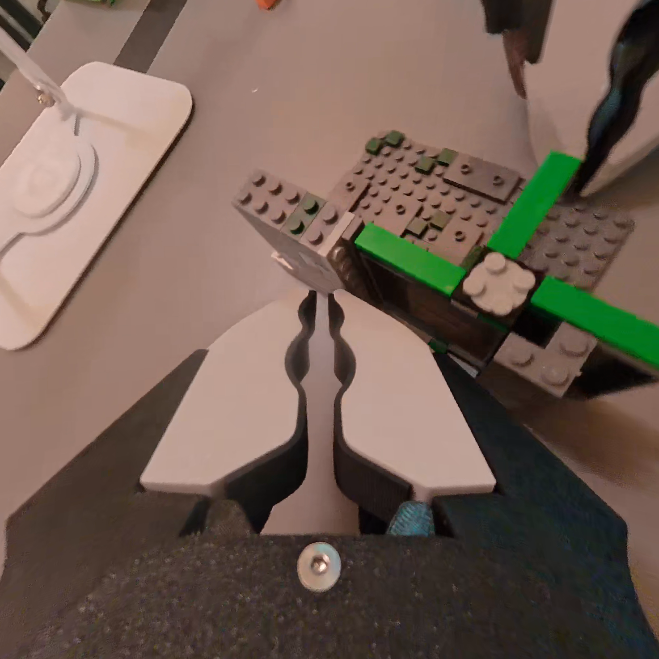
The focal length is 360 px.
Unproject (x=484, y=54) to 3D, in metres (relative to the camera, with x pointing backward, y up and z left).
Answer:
(-0.196, 0.153, -0.086)

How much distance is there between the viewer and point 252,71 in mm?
250

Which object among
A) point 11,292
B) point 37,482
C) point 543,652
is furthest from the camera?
point 11,292

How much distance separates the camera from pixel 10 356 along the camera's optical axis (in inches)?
9.69

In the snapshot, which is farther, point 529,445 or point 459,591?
point 529,445

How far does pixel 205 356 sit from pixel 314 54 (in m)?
0.241

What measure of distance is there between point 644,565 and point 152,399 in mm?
165

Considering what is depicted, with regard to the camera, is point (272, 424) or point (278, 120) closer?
point (272, 424)

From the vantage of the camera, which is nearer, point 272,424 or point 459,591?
point 459,591

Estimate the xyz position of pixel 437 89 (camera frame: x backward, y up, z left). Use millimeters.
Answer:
(-200, 136, -61)

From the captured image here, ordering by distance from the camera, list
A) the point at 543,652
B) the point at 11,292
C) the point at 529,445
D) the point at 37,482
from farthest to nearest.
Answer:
the point at 11,292 > the point at 37,482 > the point at 529,445 > the point at 543,652

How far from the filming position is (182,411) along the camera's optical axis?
7.7 cm

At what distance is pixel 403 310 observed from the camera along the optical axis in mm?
141

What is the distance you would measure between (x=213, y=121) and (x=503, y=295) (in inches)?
9.66

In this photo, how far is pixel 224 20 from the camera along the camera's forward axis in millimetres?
275

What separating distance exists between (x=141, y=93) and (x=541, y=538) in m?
0.357

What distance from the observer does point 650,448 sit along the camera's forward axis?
0.133 metres

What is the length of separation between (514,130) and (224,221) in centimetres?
16.8

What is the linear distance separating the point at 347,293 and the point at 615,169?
4.75 inches

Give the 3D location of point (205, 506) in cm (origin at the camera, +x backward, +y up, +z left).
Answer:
(-6.1, -3.0, 2.1)

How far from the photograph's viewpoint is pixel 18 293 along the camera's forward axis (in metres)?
0.255

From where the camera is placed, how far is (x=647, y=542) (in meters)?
0.127

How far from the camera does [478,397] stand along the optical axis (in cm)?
8.3
